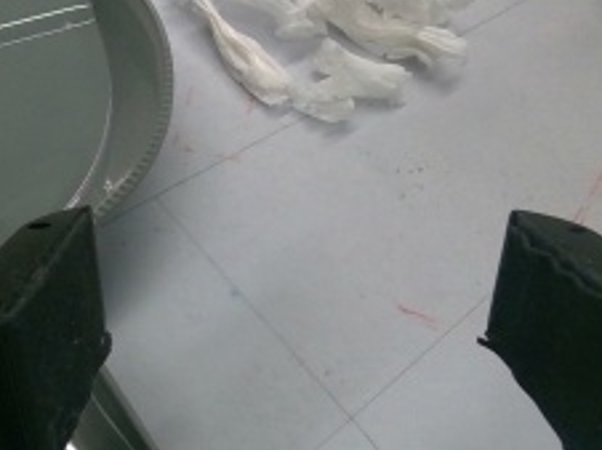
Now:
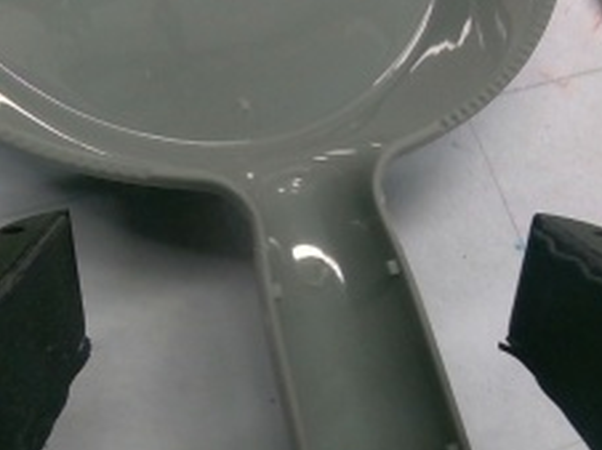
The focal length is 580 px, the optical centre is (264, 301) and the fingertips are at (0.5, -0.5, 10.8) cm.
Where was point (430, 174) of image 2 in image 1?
[141, 259]
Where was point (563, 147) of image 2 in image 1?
[249, 205]
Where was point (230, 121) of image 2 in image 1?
out of view
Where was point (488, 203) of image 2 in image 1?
[199, 267]
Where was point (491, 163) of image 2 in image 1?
[192, 235]
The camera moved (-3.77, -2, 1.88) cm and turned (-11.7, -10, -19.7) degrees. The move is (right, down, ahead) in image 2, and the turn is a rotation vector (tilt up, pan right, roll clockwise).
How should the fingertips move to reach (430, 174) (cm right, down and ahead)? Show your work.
In image 1: (141, 259)
Lens distortion: small
Corrected for the turn = (141, 259) rotated by (11.7, 10, 19.7) degrees = (282, 117)
Shift in x = 282 − 430 = -148 px
Pixels from centre = 282 − 264 = 18 px
Depth = (focal length × move right − pixels from centre × move ahead) ÷ shift = (580 × (-3.77) − 18 × 1.88) ÷ (-148) = (-2186.6 − 33.84) ÷ (-148) = -2220.44 ÷ (-148) = 15.0 cm
Right of the camera = (x − centre x) × depth ÷ focal length = (430 − 264) × 15.0 ÷ 580 = 4.3 cm
Down from the camera = (y − centre y) × depth ÷ focal length = (174 − 301) × 15.0 ÷ 580 = -3.3 cm
Offset = (right, down, depth) − fingertips = (4.3, -3.3, 15.0) − (0.5, -0.5, 10.8) = (3.8, -2.8, 4.2) cm
If I closed now, would that point be between the fingertips? no
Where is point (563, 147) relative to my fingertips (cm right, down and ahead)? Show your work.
In image 1: (249, 205)
Lens distortion: small
Corrected for the turn = (249, 205) rotated by (11.7, 10, 19.7) degrees = (409, 95)
Shift in x = 409 − 563 = -154 px
Pixels from centre = 409 − 264 = 145 px
Depth = (focal length × move right − pixels from centre × move ahead) ÷ shift = (580 × (-3.77) − 145 × 1.88) ÷ (-154) = (-2186.6 − 272.6) ÷ (-154) = -2459.2 ÷ (-154) = 16.0 cm
Right of the camera = (x − centre x) × depth ÷ focal length = (563 − 264) × 16.0 ÷ 580 = 8.2 cm
Down from the camera = (y − centre y) × depth ÷ focal length = (147 − 301) × 16.0 ÷ 580 = -4.2 cm
Offset = (right, down, depth) − fingertips = (8.2, -4.2, 16.0) − (0.5, -0.5, 10.8) = (7.7, -3.7, 5.2) cm
If I closed now, would that point be between the fingertips? no
